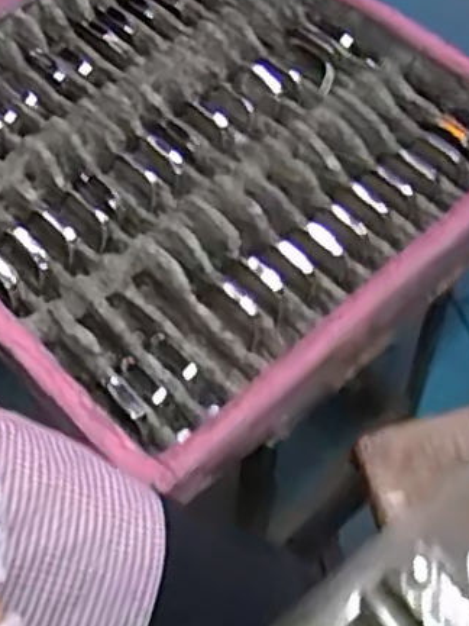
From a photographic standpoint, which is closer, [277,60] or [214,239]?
[214,239]

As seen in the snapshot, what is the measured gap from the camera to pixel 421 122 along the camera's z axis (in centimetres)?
96.1

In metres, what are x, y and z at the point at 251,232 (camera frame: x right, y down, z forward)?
(0.015, -0.076, 0.856)

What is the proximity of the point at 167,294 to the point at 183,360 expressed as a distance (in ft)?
0.24

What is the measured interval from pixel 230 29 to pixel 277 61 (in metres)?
0.06

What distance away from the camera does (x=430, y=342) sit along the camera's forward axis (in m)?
1.29

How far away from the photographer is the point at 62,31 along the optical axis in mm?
992

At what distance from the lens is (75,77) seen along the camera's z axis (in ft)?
3.13

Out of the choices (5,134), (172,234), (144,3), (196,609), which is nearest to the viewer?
(196,609)

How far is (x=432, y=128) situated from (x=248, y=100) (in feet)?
0.63

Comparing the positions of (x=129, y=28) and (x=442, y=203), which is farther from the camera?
(x=129, y=28)

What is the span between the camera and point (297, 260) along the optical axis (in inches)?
33.67

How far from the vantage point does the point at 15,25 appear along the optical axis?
978 millimetres

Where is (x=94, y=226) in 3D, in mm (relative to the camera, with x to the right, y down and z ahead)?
(-136, -84, 870)

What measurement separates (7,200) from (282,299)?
0.29 meters

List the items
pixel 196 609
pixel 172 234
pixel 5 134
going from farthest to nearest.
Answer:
1. pixel 5 134
2. pixel 172 234
3. pixel 196 609

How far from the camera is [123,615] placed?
55.8cm

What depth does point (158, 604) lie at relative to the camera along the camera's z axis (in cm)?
57.0

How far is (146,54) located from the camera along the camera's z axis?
0.99m

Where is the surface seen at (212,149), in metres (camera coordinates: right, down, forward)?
(-0.023, -0.167, 0.920)

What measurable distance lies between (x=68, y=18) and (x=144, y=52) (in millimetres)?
97

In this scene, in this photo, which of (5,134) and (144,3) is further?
(144,3)

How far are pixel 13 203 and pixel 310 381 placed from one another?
339mm
